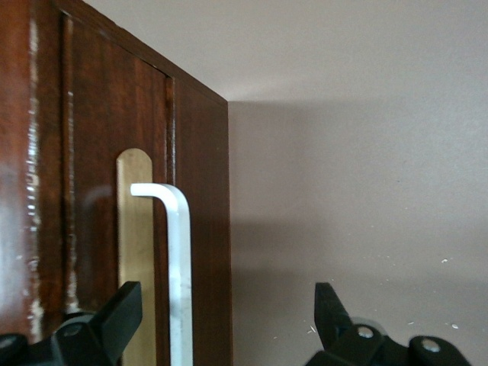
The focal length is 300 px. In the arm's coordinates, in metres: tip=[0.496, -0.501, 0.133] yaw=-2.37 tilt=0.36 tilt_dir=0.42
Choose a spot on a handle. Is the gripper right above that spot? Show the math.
Handle: pixel (173, 198)
Going straight down, the gripper lands at: (282, 251)
Offset right in the picture ≈ -0.028 m
Offset up in the picture ≈ 0.056 m
Picture right, in the arm's axes = (cos(yaw), sin(yaw)) = (cos(-2.37), sin(-2.37)) = (-0.717, -0.697)
Picture up, in the arm's axes = (-sin(yaw), cos(yaw)) = (0.697, -0.717)
Move = offset right * picture right + offset up * picture up = -0.028 * (-0.717, -0.697) + 0.056 * (0.697, -0.717) = (0.059, -0.021) m
Target = tip + move = (0.496, -0.501) + (0.059, -0.021) = (0.555, -0.522) m
Distance to move = sqrt(0.059^2 + (-0.021)^2) = 0.063 m
Lined up (within 0.02 m)? 0.063 >= 0.02, so no
